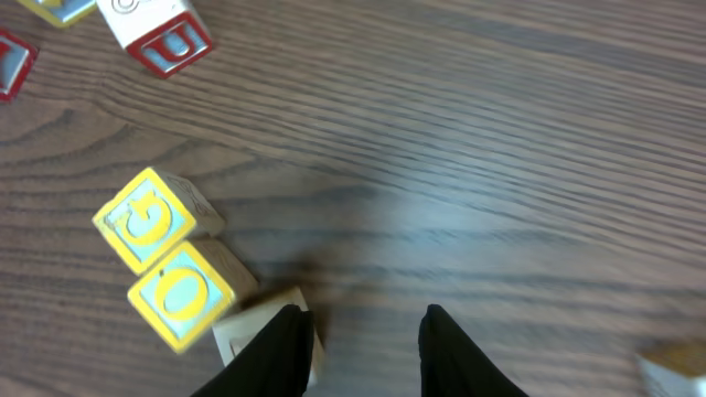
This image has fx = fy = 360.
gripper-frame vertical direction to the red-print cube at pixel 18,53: Up.
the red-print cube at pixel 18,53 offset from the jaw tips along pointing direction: 11 centimetres.
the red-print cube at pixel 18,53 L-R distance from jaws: 16 centimetres left.
